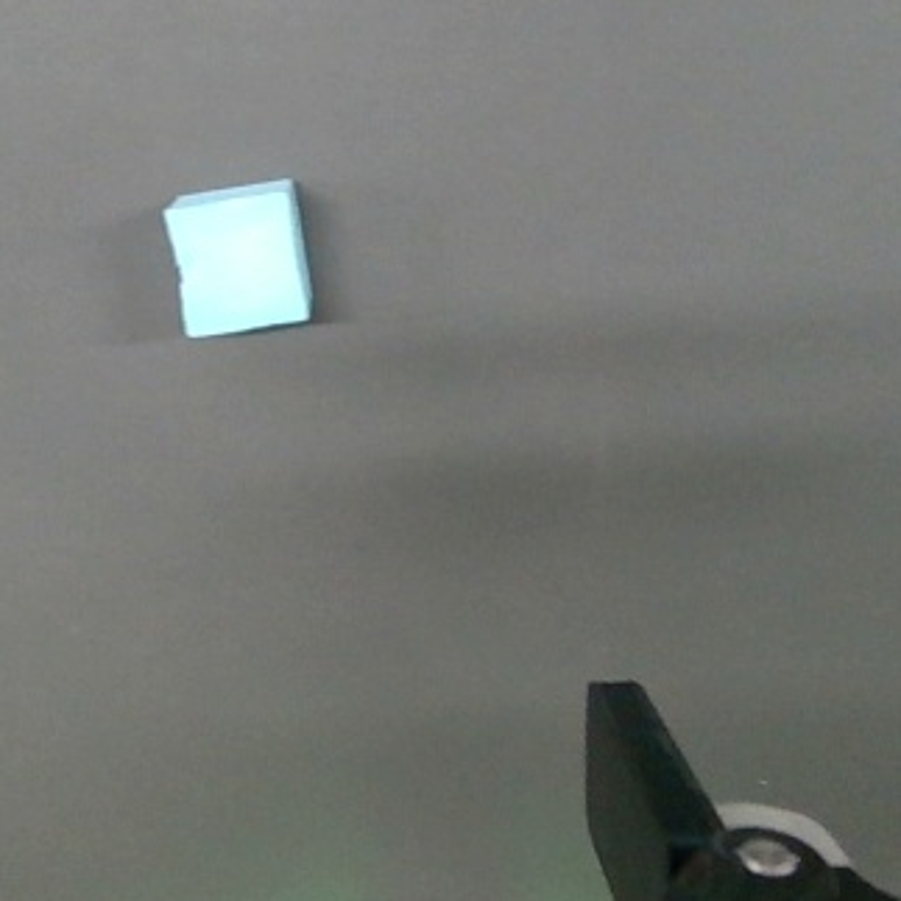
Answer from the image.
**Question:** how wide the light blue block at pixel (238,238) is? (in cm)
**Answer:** 5.8 cm

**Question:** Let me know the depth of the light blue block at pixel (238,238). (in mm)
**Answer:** 510 mm

